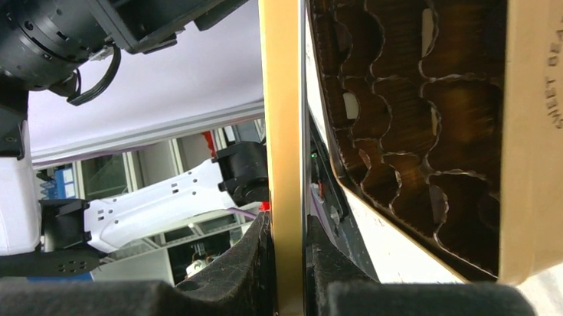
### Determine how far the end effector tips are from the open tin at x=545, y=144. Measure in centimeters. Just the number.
9.9

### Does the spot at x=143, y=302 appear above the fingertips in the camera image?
no

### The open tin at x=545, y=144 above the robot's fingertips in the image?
yes

